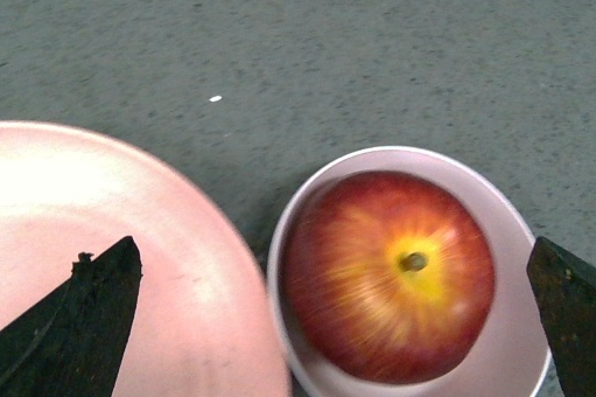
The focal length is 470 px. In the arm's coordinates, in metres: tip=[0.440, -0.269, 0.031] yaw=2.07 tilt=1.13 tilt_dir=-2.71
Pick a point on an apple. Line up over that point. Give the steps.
Apple: pixel (388, 267)
Where the gripper would land: (274, 350)
Offset right in the picture ~ 0.033 m
Offset up in the picture ~ 0.019 m
Picture right, in the arm's axes = (cos(yaw), sin(yaw)) = (cos(2.07), sin(2.07)) = (-0.479, 0.878)
Picture up, in the arm's axes = (-sin(yaw), cos(yaw)) = (-0.878, -0.479)
Move = offset right * picture right + offset up * picture up = 0.033 * (-0.479, 0.878) + 0.019 * (-0.878, -0.479) = (-0.032, 0.020) m
New position = tip + move = (0.440, -0.269) + (-0.032, 0.020) = (0.408, -0.249) m
Distance to move = sqrt((-0.032)**2 + 0.020**2) = 0.038 m
Lined up to begin with (within 0.02 m)? 0.038 >= 0.02, so no
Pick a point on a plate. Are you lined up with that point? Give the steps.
Plate: pixel (15, 196)
Where the gripper would land: (274, 350)
Offset right in the picture ~ -0.115 m
Offset up in the picture ~ 0.060 m
Picture right, in the arm's axes = (cos(yaw), sin(yaw)) = (cos(2.07), sin(2.07)) = (-0.479, 0.878)
Picture up, in the arm's axes = (-sin(yaw), cos(yaw)) = (-0.878, -0.479)
Move = offset right * picture right + offset up * picture up = -0.115 * (-0.479, 0.878) + 0.060 * (-0.878, -0.479) = (0.002, -0.130) m
New position = tip + move = (0.440, -0.269) + (0.002, -0.130) = (0.442, -0.399) m
Distance to move = sqrt(0.002**2 + (-0.130)**2) = 0.130 m
Lined up (within 0.02 m)? 0.130 >= 0.02, so no
